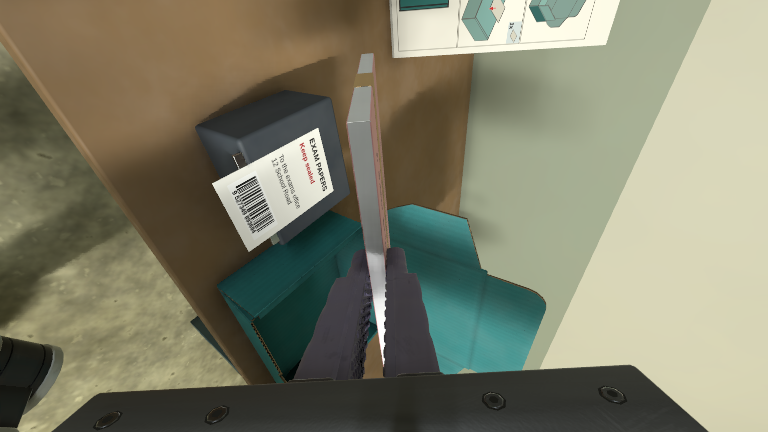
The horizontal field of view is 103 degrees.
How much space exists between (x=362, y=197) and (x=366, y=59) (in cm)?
12.9

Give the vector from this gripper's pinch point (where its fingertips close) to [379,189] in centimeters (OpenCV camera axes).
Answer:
(0.0, -4.6, -5.1)

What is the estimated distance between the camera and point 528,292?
13.28 inches

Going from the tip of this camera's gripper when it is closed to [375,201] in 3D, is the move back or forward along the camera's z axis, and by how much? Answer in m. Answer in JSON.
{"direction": "back", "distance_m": 0.063}

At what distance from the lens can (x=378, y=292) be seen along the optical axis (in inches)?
7.17

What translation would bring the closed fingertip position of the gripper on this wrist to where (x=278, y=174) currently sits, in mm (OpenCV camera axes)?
(-95, -72, 79)

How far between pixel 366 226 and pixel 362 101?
2.31 inches

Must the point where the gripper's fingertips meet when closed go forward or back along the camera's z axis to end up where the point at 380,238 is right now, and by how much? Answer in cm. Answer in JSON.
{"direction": "back", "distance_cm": 4.9}

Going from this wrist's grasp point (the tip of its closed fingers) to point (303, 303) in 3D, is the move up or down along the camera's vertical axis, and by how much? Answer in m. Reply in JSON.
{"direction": "down", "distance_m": 0.106}

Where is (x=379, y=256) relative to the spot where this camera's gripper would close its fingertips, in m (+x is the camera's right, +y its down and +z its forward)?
(0.000, -0.011, -0.041)

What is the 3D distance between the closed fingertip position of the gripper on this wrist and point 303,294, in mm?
315

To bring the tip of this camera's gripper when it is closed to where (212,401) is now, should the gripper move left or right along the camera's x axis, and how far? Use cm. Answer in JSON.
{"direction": "left", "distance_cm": 3.6}

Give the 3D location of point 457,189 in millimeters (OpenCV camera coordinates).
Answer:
(216, -78, 899)

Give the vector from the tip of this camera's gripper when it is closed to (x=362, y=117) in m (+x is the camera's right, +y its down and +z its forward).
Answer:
(-0.006, -0.073, -0.083)

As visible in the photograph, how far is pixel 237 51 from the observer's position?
29.3cm

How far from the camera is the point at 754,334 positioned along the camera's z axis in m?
0.67

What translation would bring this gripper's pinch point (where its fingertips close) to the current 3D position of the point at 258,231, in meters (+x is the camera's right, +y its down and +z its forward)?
(-0.115, -0.019, 0.081)

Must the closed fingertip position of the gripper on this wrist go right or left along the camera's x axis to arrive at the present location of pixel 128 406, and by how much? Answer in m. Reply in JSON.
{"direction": "left", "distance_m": 0.056}

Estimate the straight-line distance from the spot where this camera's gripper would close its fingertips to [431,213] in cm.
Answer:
16.0

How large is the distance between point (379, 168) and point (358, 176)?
0.148 ft
